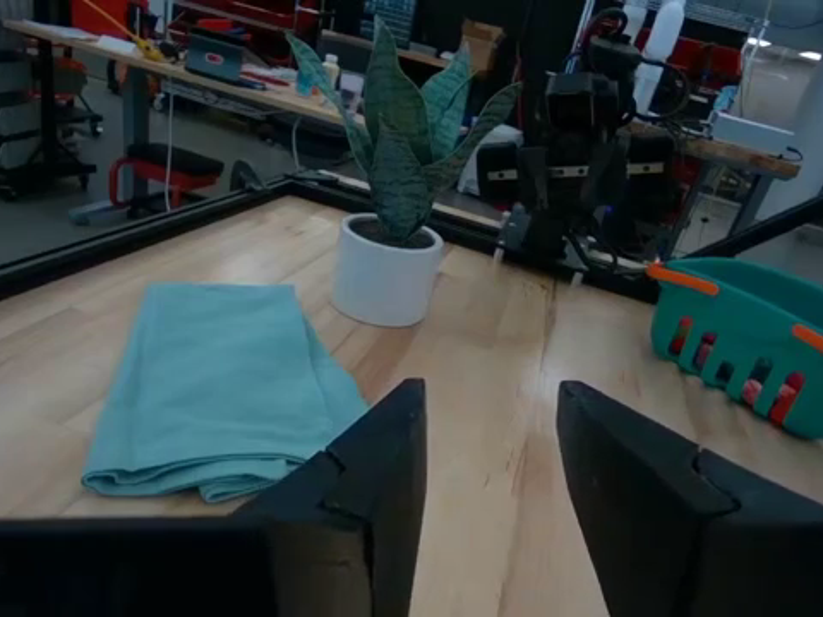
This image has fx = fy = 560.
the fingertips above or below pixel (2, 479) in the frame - above
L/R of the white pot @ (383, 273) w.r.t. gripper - left
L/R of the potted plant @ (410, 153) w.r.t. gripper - left
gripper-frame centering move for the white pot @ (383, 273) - 6 centimeters to the left; 7 centimeters down
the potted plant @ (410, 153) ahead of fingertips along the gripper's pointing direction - 35 centimeters
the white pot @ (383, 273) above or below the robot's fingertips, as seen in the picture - above
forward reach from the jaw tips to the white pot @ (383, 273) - 36 centimeters
